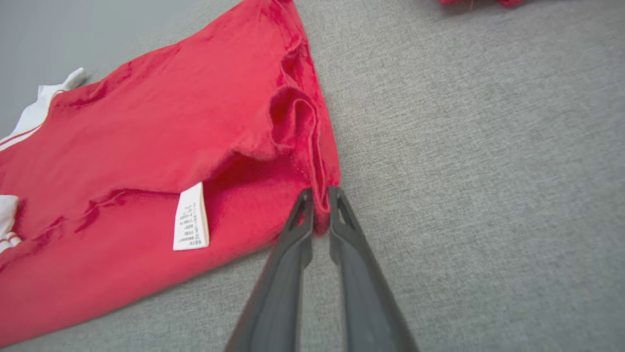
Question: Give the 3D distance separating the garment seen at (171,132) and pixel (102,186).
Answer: roughly 6.8 centimeters

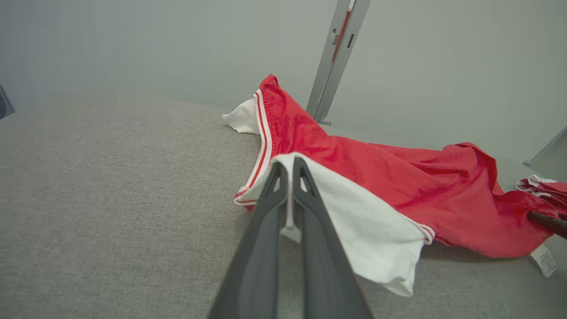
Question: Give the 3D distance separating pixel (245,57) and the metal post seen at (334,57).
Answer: roughly 25.4 centimeters

